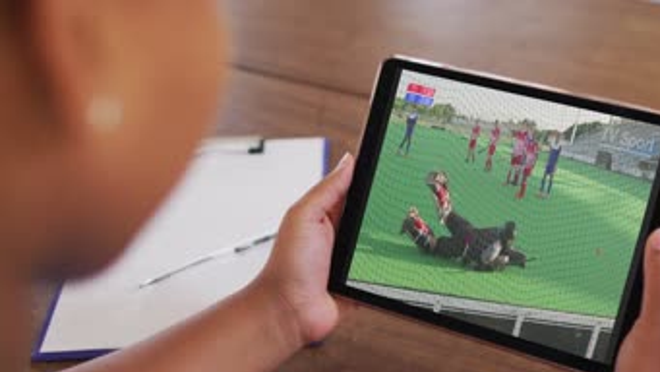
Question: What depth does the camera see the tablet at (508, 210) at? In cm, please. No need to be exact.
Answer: 91 cm, roughly.

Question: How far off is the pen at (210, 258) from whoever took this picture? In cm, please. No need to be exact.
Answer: The pen at (210, 258) sits about 101 cm away.

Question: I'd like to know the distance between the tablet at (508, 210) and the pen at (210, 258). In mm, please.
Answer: Roughly 263 mm.

